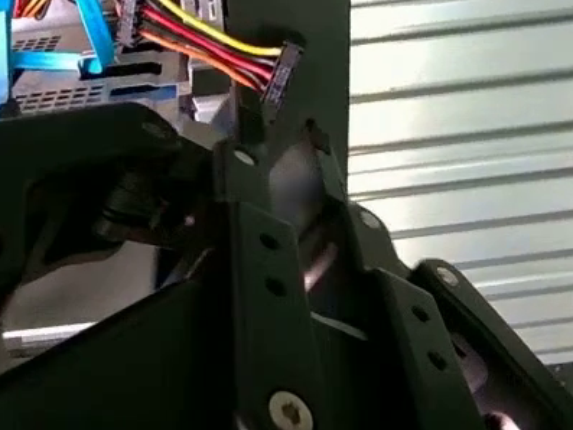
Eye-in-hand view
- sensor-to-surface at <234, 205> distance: 9.9 cm.
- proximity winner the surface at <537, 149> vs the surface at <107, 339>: The surface at <107, 339>.
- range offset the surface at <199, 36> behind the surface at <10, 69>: 2.1 cm.
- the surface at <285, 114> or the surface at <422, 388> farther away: The surface at <285, 114>.
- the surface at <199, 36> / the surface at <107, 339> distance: 10.9 cm.
